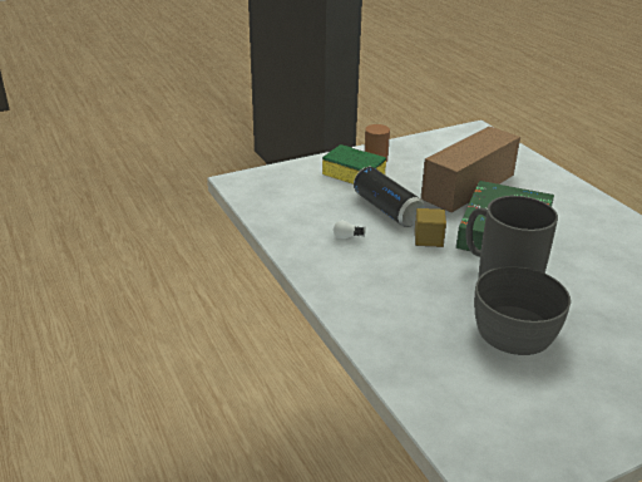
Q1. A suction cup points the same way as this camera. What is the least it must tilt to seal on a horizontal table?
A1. About 57°

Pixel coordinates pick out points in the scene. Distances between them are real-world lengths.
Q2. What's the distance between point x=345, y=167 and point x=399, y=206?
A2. About 17.6 centimetres

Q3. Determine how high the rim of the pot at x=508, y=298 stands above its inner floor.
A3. About 5.9 centimetres

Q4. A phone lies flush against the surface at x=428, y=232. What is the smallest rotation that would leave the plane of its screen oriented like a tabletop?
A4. About 90°

